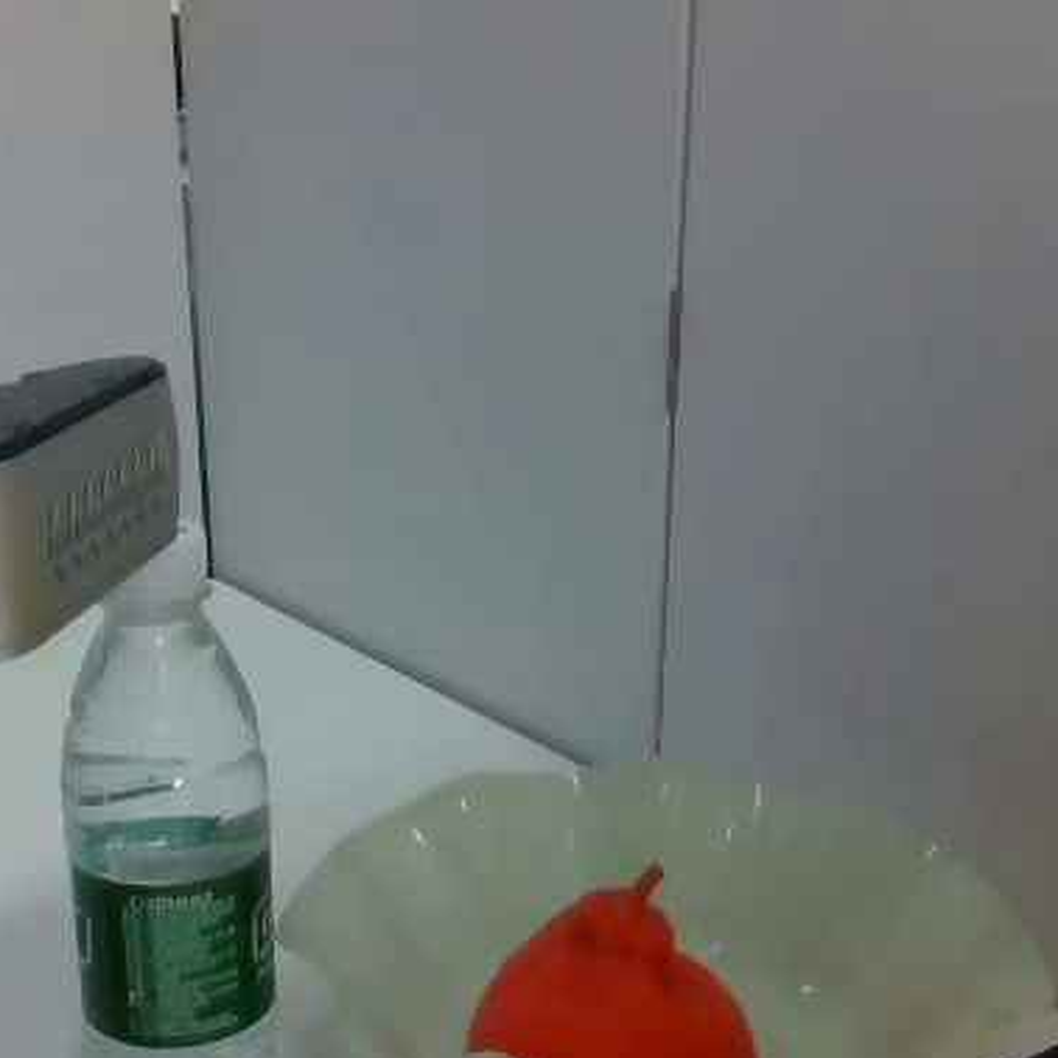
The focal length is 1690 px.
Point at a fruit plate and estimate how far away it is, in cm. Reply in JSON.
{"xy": [911, 894], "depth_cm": 54.0}
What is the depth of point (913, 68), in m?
0.531
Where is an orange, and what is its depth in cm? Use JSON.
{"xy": [614, 1020], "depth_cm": 46.2}
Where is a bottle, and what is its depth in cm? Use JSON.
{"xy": [166, 871], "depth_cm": 47.7}
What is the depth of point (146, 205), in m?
0.946
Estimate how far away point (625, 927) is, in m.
0.477
